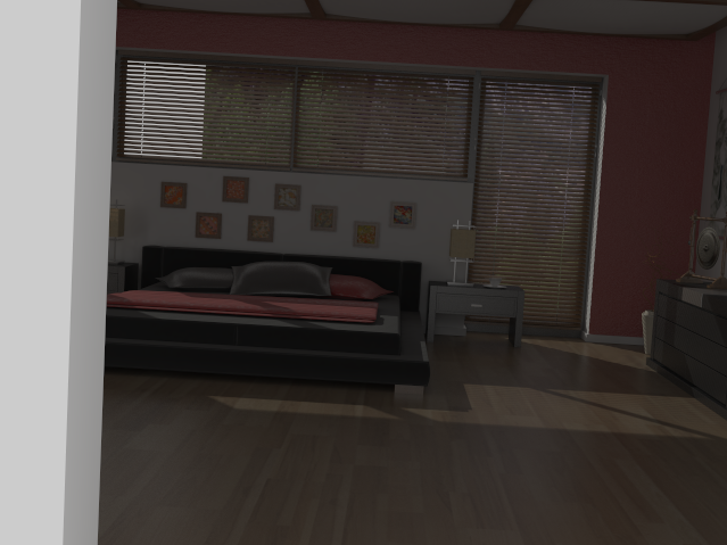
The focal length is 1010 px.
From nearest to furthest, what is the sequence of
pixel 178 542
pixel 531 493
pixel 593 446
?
pixel 178 542 → pixel 531 493 → pixel 593 446

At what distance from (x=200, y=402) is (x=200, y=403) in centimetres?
2

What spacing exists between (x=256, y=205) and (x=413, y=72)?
5.42ft

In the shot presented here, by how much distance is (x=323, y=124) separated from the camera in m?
8.11

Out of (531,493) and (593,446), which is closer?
(531,493)

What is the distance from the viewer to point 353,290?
717cm

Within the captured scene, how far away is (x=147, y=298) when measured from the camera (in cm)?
614

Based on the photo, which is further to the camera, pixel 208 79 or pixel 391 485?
pixel 208 79

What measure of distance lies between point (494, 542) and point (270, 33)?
554 cm

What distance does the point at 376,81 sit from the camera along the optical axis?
26.5 ft

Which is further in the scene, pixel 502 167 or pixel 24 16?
pixel 502 167

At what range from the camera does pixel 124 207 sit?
7.82 metres

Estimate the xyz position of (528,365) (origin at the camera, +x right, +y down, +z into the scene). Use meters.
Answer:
(1.10, 0.62, 6.69)

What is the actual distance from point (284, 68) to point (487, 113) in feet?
5.46

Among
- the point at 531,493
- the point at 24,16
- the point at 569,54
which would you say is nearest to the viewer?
the point at 24,16

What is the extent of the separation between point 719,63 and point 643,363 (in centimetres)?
242

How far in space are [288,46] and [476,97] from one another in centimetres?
155

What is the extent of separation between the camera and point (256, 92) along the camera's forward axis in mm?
8117

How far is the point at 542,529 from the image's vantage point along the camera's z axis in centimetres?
337

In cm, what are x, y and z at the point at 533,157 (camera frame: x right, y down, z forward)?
(136, -92, 808)

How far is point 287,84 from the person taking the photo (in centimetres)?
812

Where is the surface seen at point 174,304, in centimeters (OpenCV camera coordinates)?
(-113, 19, 604)

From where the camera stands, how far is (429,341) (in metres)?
7.51
